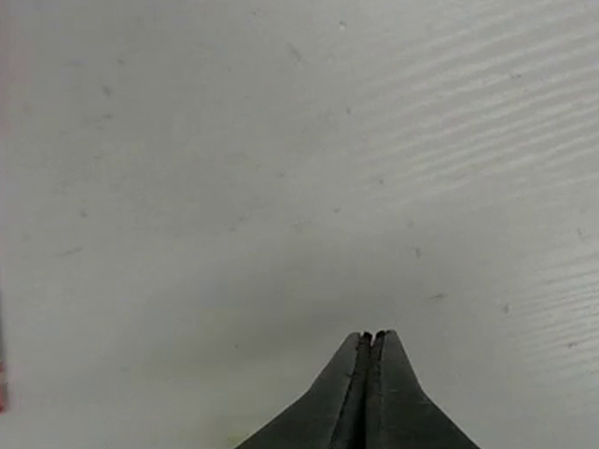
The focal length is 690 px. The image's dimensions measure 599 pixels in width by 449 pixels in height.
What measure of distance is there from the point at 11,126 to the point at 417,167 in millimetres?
109

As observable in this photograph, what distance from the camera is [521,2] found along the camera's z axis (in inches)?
6.86

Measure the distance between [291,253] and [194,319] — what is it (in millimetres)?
35

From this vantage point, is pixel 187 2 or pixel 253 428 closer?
pixel 187 2

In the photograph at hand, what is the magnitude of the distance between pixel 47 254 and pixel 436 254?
4.28 inches

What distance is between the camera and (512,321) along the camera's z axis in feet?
0.629

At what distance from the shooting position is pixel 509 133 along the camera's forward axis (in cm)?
18.1

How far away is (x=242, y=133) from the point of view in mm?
190

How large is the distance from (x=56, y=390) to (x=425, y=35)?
0.147m

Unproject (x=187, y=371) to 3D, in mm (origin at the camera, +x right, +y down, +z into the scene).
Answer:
(-32, 43, 206)

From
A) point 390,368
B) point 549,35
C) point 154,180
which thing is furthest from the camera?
point 154,180

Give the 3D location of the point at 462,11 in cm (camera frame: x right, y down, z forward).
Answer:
(4.2, -5.5, 17.7)

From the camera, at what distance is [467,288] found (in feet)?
0.628

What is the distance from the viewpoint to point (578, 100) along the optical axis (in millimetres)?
177

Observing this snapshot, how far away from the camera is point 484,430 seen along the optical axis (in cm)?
20.0

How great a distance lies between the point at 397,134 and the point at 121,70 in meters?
0.075

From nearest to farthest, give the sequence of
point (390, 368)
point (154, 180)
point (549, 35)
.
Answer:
point (390, 368), point (549, 35), point (154, 180)

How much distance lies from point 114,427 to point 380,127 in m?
0.119

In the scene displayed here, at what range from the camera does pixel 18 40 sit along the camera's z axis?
7.58 inches

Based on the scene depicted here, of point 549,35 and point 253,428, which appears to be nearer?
point 549,35

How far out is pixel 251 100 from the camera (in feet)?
0.617

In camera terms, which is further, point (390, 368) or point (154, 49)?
point (154, 49)

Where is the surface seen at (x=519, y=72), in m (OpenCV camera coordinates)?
(0.058, -0.040, 0.178)
